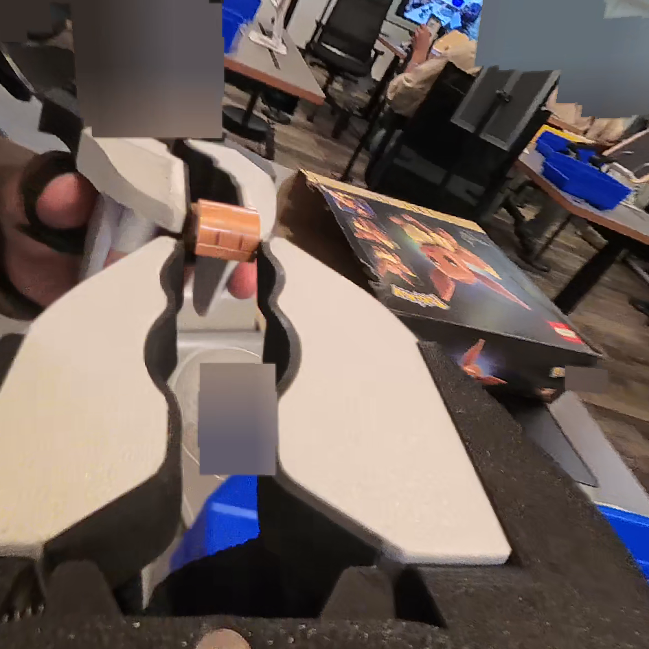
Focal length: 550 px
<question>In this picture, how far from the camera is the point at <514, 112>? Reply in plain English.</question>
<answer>Looking through the camera, the point at <514, 112> is about 1995 millimeters away.</answer>
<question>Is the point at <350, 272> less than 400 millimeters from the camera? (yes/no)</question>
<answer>No</answer>
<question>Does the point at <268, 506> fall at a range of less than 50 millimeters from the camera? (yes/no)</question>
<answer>No</answer>
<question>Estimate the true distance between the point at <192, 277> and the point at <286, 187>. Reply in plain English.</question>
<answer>The direct distance between the point at <192, 277> and the point at <286, 187> works out to 465 millimeters.</answer>
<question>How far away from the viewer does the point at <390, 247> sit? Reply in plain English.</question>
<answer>The distance from the camera to the point at <390, 247> is 594 millimeters.</answer>
